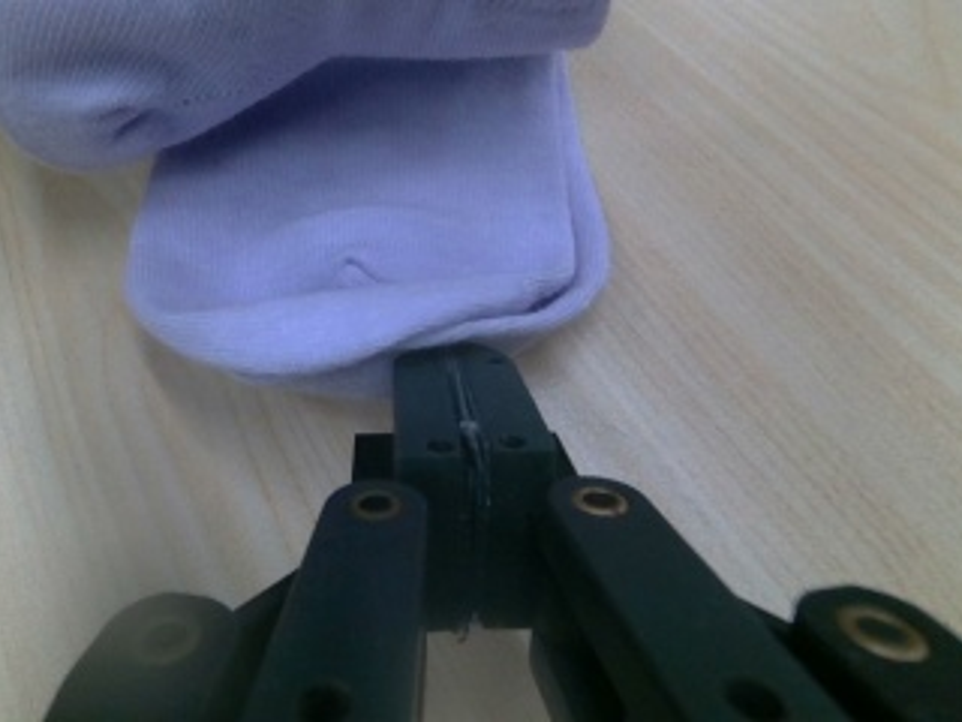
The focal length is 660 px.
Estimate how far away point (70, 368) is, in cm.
12.3
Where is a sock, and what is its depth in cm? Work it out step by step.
Position in the image: (371, 227)
Edges: (128, 286), (588, 168)
Span in pixels = sqrt((588 - 128)**2 + (286 - 168)**2) = 475 px
True span ~ 8.0 cm
Depth = focal length * true span / span in pixels = 660 * 8.0 / 475 = 11.1 cm
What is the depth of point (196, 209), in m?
0.112
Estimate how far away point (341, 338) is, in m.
0.089
